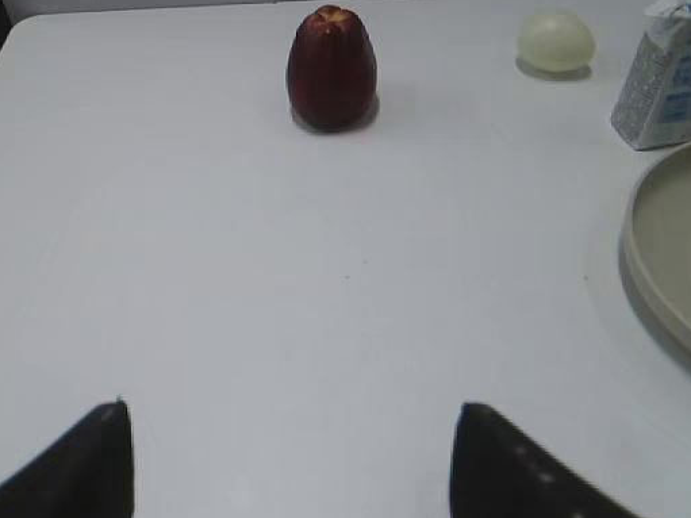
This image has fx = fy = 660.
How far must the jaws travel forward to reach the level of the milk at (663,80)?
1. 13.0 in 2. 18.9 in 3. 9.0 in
1.
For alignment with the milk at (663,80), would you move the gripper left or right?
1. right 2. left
1.
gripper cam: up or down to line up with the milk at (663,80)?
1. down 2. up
2.
